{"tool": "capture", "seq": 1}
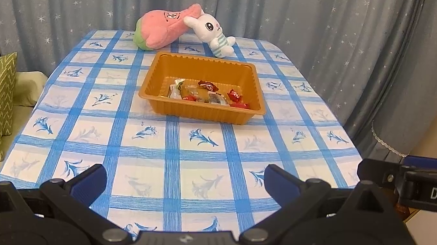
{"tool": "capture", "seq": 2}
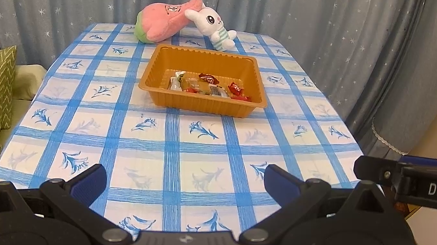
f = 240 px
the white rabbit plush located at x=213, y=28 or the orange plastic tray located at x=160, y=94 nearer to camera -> the orange plastic tray
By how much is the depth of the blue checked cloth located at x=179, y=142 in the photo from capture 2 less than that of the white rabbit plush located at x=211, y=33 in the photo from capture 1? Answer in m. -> 0.283 metres
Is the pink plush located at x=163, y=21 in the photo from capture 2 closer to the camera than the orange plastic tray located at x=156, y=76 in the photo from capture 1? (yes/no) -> no
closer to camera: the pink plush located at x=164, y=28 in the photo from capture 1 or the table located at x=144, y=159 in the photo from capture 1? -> the table
